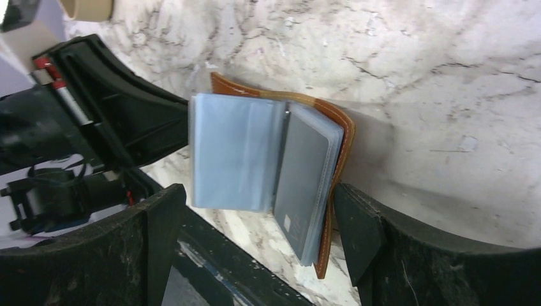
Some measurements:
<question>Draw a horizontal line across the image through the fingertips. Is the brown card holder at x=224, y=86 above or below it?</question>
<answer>above</answer>
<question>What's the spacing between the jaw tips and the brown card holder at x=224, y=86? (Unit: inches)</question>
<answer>4.3 in</answer>
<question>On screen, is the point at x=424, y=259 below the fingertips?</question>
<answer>yes</answer>
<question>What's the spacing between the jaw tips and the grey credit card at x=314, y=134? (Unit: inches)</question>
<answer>1.7 in</answer>
